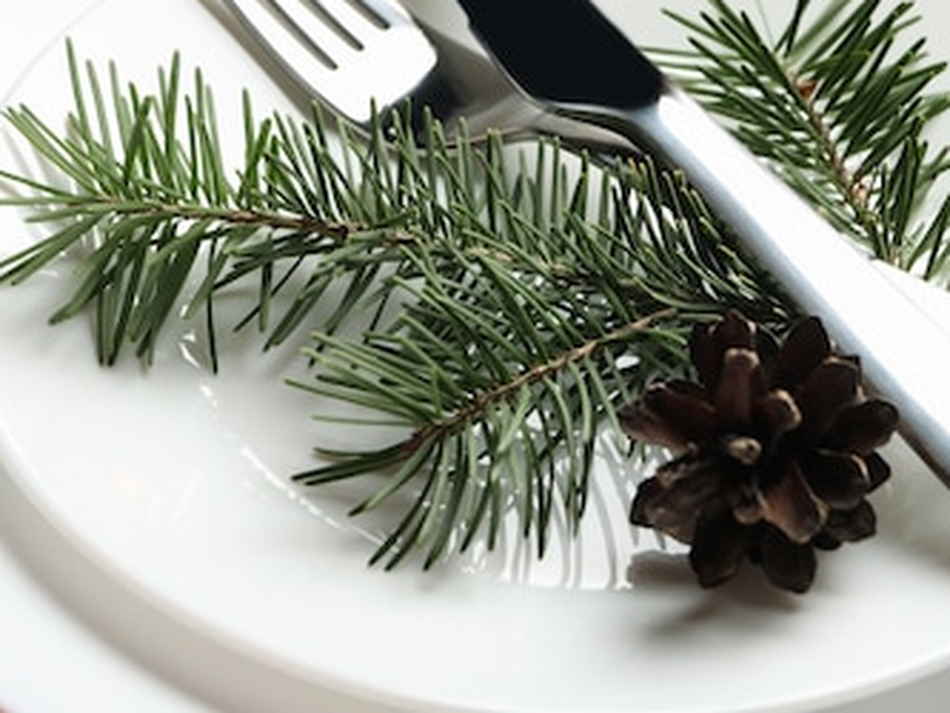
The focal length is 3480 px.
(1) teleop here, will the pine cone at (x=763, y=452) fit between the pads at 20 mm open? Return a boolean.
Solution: False
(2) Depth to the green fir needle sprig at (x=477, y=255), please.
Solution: 548 mm
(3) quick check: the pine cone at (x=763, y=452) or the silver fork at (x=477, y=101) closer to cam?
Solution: The pine cone
